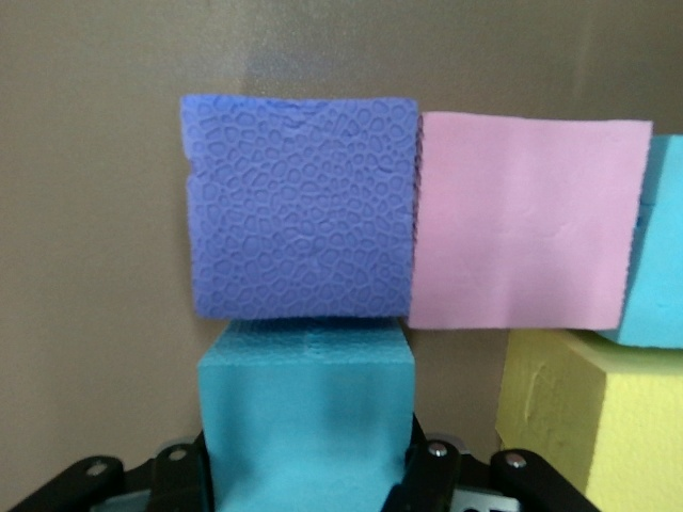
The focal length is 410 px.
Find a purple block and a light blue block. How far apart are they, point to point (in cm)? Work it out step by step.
Purple block: at (300, 184), depth ≈ 10.7 cm
Light blue block: at (306, 399), depth ≈ 11.3 cm
Gap in the image plane ≈ 5.8 cm
Depth gap = 11.3 − 10.7 = 0.6 cm
Total distance = √(gap in the image plane² + depth gap²) = √(5.8² + 0.6²) = 5.8 cm
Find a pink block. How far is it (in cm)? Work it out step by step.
Position in the image: (527, 207)
Edges: (417, 219), (632, 229)
Size in pixels = √((632 − 417)² + (229 − 219)²) = 215 px
Real size ≈ 6.1 cm
Depth = focal length × real size ÷ size in pixels = 410 × 6.1 ÷ 215 = 11.6 cm
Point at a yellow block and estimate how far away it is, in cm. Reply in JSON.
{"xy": [591, 402], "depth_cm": 12.5}
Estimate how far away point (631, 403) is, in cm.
12.0
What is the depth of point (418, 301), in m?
0.116
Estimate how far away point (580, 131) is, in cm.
10.8
